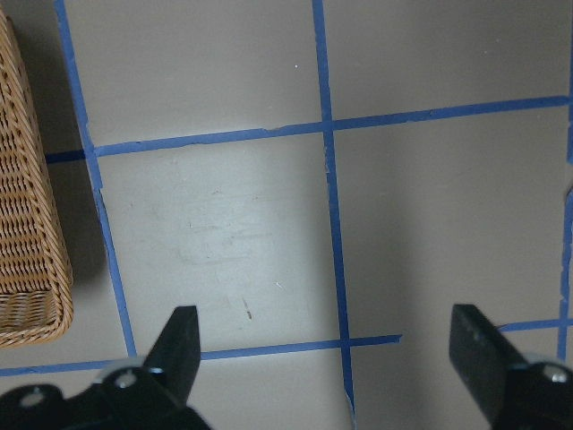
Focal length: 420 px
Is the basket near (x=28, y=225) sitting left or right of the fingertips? Left, that's it.
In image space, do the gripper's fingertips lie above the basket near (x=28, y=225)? No.
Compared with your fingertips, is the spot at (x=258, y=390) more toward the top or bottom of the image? The spot at (x=258, y=390) is nearer the bottom of the image than the fingertips.
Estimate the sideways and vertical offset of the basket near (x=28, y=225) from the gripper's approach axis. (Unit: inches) Move the gripper 11.2 inches left and 1.1 inches down.
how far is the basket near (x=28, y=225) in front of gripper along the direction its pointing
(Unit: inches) 9.9 inches forward.
